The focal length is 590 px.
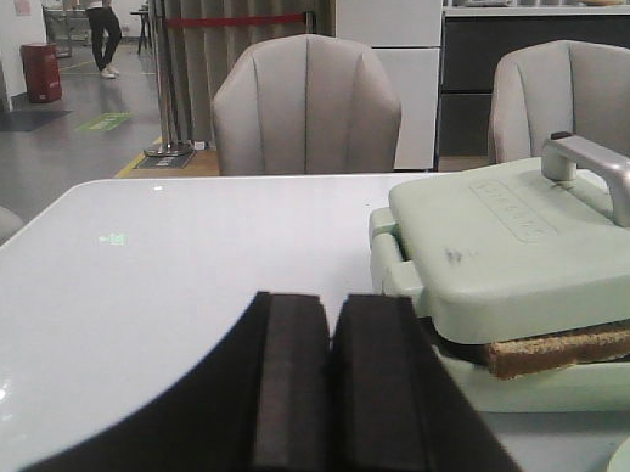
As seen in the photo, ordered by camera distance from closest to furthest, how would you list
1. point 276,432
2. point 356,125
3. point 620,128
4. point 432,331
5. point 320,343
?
point 276,432 → point 320,343 → point 432,331 → point 620,128 → point 356,125

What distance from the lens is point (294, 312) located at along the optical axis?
0.108m

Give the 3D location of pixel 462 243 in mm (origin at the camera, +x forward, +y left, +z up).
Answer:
(411, -102, -5)

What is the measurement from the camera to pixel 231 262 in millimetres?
653

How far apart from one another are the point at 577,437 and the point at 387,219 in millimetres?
221

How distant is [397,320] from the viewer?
0.342ft

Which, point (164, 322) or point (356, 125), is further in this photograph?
point (356, 125)

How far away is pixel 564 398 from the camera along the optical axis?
36.9 cm

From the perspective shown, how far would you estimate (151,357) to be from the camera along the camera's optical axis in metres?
0.489

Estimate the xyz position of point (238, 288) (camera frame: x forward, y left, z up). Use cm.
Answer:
(59.3, 7.4, -5.2)

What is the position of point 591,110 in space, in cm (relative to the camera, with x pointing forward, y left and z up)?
(136.0, -64.3, 29.2)

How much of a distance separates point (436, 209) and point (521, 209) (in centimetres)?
6.8

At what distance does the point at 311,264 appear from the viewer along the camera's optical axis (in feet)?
2.106

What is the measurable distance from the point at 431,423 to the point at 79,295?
1.860 feet

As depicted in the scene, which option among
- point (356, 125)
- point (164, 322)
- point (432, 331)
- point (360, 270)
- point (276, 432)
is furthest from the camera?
point (356, 125)

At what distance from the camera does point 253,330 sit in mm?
100

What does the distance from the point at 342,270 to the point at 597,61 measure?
105.1 cm

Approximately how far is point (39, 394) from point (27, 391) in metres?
0.012

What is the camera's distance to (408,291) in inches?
15.29

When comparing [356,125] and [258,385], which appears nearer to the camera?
[258,385]

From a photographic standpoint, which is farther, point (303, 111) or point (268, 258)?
point (303, 111)

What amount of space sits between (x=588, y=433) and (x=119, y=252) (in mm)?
505

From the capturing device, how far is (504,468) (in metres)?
0.070
